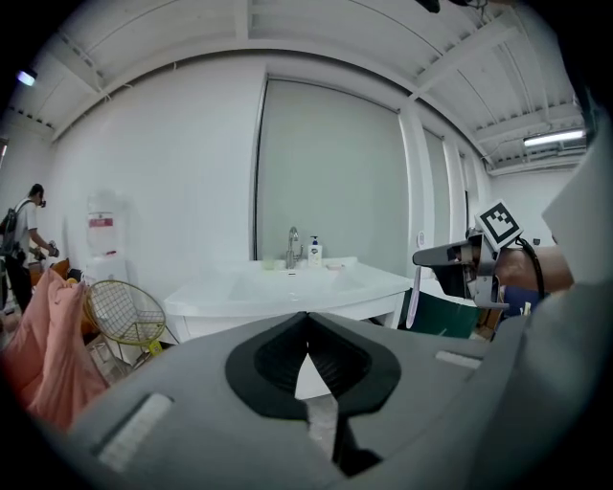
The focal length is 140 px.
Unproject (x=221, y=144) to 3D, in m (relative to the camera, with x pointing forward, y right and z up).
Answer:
(0.757, -0.558, 0.655)

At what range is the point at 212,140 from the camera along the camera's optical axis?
73.6cm

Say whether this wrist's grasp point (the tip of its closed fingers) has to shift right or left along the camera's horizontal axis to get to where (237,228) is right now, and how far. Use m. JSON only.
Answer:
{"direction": "left", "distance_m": 0.438}

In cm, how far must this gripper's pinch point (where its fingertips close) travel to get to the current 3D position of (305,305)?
39.6

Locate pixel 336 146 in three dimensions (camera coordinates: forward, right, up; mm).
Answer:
(1108, 260, 853)

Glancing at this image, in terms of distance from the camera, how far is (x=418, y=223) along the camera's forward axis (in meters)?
1.277

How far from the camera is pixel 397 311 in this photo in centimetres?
59.4

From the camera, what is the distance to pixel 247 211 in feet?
2.766

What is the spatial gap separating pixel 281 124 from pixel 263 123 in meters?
0.142

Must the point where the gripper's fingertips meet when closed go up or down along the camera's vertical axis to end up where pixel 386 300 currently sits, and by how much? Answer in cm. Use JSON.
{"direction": "down", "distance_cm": 19.6}

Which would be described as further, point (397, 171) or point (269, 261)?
point (397, 171)

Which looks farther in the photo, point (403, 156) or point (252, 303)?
point (403, 156)

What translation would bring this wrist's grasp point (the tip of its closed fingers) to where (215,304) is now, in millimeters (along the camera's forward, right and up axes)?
(286, -296, -139)

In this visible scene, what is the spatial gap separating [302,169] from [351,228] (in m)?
0.628

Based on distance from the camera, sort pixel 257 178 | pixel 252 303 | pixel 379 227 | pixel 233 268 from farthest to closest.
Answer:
pixel 379 227
pixel 257 178
pixel 233 268
pixel 252 303

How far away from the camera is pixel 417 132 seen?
1.146m

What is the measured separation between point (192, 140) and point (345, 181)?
1200 mm

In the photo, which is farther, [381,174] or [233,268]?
[381,174]

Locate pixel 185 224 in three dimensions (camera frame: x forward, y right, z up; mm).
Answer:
(756, -771, 128)

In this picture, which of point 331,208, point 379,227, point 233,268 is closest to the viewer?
point 233,268

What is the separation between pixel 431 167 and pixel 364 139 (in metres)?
1.108

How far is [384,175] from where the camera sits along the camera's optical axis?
4.079 ft

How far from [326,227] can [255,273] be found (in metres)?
0.638

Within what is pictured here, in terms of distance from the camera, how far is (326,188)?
3.647 ft

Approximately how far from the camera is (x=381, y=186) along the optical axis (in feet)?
4.069

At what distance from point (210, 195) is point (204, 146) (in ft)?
1.166

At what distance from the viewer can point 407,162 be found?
1.303 metres
